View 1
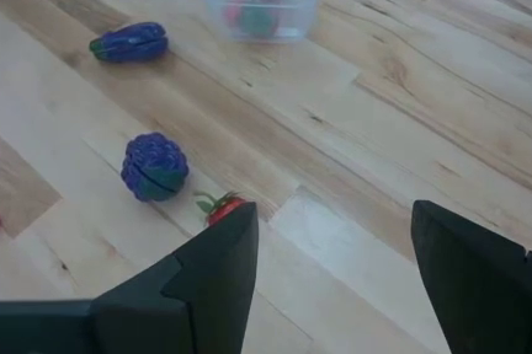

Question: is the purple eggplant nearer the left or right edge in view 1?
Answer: left

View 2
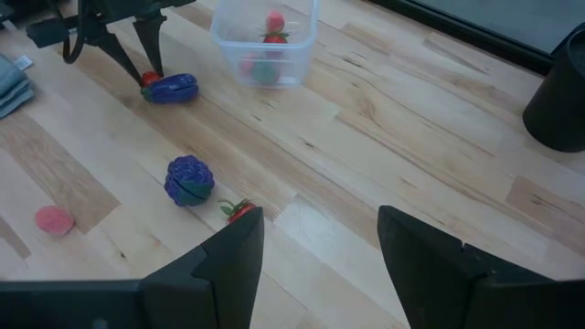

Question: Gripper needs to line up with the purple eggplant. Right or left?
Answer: left

